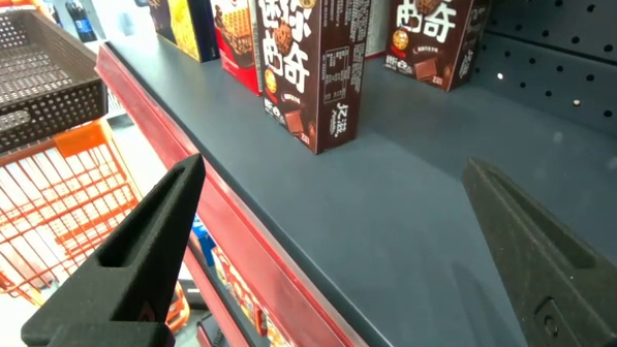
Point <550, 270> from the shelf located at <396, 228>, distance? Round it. approximately 15 cm
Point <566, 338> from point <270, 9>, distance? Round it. approximately 25 cm
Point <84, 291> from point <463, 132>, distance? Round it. approximately 30 cm
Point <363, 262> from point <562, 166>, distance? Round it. approximately 18 cm
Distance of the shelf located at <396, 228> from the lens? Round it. approximately 22 cm
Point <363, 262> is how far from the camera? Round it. approximately 21 cm
